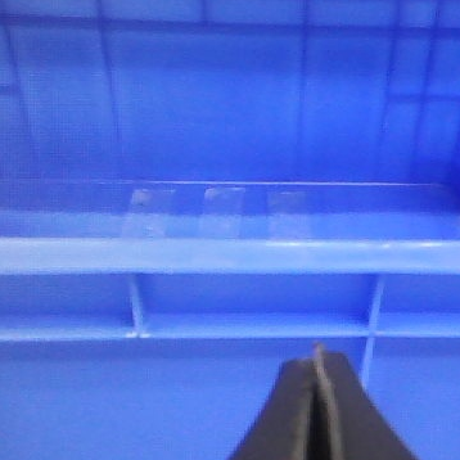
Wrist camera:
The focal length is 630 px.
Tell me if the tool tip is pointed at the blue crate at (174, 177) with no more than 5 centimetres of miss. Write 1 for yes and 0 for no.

0

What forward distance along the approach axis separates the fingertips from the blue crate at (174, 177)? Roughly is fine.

37 centimetres in the pointing direction.

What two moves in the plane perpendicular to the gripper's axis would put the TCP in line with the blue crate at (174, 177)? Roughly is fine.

Shift 10 centimetres to the left and 6 centimetres down.

